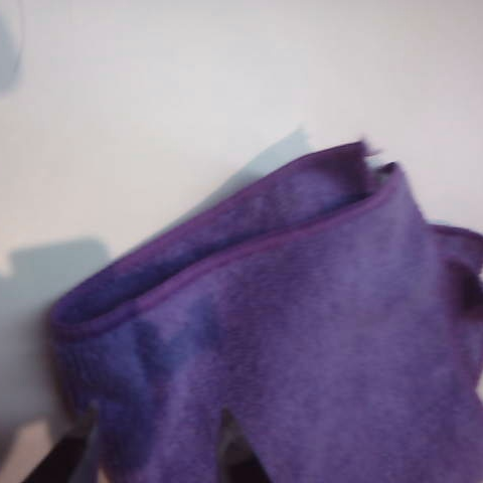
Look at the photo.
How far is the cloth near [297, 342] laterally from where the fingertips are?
Right 43 millimeters.
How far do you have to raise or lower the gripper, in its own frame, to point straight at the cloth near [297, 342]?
Down 33 millimeters.
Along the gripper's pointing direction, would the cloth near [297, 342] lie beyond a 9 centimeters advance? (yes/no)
No.
